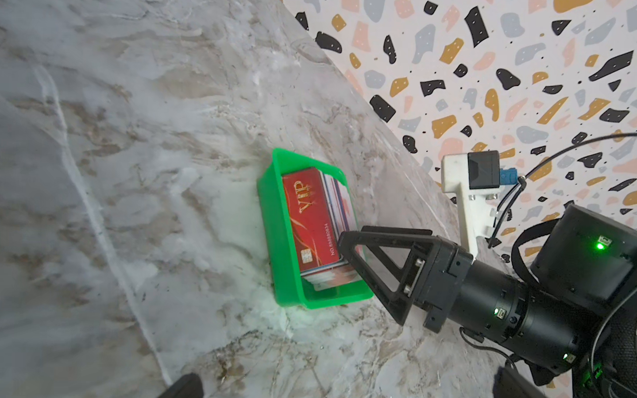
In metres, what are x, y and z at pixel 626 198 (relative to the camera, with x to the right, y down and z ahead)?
(0.714, -0.002, 0.625)

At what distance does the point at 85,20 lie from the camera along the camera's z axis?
24.2 centimetres

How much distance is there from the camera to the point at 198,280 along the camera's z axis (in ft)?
0.704

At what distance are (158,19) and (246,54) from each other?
9.0 centimetres

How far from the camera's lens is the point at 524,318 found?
0.706 ft

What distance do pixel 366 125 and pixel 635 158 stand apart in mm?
571

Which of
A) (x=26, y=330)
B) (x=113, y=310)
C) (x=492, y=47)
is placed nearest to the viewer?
(x=26, y=330)

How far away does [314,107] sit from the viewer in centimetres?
41.4

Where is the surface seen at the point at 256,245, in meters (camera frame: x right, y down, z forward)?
(-0.051, 0.038, 0.259)

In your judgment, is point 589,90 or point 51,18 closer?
point 51,18

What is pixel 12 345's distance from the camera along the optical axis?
0.147m

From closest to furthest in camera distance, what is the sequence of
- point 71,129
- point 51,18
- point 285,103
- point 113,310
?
point 113,310 < point 71,129 < point 51,18 < point 285,103

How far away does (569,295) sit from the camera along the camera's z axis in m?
0.199

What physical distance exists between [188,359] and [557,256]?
0.266 meters

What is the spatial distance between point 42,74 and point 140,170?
0.073 m

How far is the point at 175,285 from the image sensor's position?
0.204m

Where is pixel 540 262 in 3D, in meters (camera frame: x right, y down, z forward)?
(0.177, 0.047, 0.219)

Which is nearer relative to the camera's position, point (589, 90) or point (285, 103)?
point (285, 103)

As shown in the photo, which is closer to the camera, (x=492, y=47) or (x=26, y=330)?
(x=26, y=330)

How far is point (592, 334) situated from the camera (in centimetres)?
20.1

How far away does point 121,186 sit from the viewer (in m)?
0.209

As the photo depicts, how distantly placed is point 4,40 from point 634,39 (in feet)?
2.364

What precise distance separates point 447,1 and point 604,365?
47.1cm
